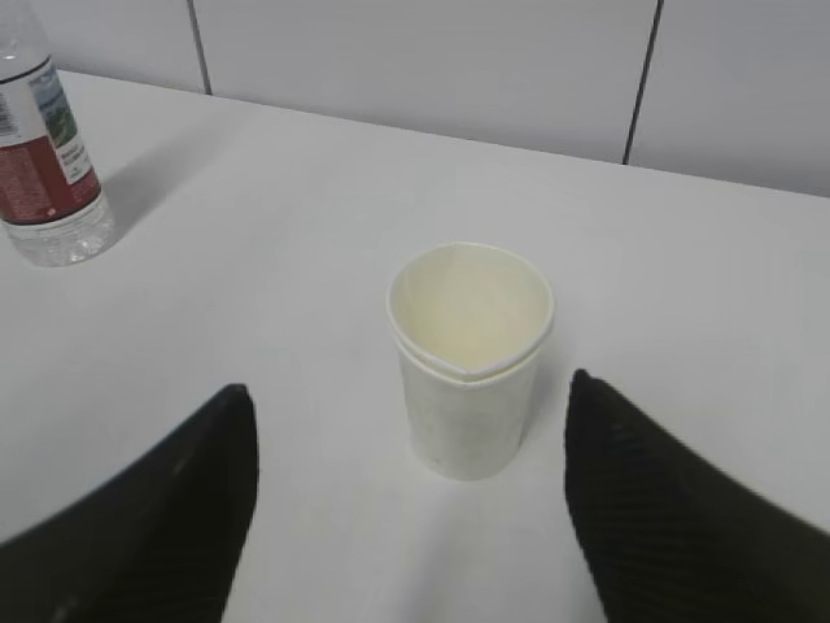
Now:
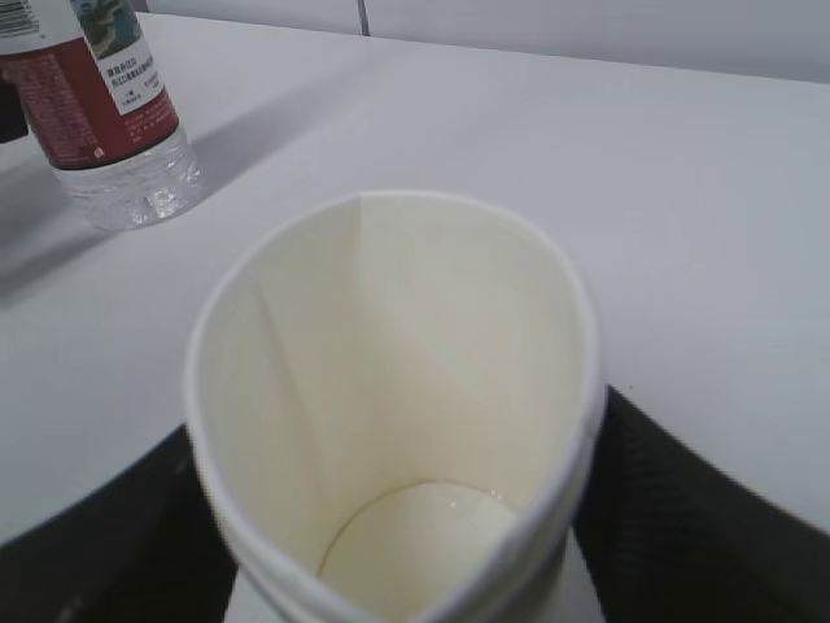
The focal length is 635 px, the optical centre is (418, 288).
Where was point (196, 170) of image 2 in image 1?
[110, 218]
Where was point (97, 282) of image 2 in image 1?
[58, 305]
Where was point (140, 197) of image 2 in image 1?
[76, 242]
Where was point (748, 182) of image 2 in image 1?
[484, 214]
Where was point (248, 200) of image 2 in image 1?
[158, 238]
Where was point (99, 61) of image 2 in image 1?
[56, 150]
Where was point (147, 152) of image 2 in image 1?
[84, 209]
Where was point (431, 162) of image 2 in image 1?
[291, 205]
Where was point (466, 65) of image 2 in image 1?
[299, 126]
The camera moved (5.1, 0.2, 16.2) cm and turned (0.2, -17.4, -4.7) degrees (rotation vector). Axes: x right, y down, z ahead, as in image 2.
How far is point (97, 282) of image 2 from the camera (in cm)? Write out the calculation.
In image 1: (58, 305)
Lens distortion: small
With the camera's turn undone = (58, 305) rotated by (-0.2, 17.4, 4.7) degrees = (281, 286)
Parallax in x = 281 − 97 = 184 px
Pixels from centre = 281 − 418 = -137 px
Depth = (focal length × move right − pixels from centre × move ahead) / parallax = (635 × 5.1 − (-137) × 16.2) / 184 = (3238.5 − (-2219.4)) / 184 = 5457.9 / 184 = 29.7 cm
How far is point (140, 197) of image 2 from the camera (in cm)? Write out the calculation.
In image 1: (76, 242)
Lens distortion: small
With the camera's turn undone = (76, 242) rotated by (-0.2, 17.4, 4.7) degrees = (300, 231)
Parallax in x = 300 − 140 = 160 px
Pixels from centre = 300 − 418 = -118 px
Depth = (focal length × move right − pixels from centre × move ahead) / parallax = (635 × 5.1 − (-118) × 16.2) / 160 = (3238.5 − (-1911.6)) / 160 = 5150.1 / 160 = 32.2 cm
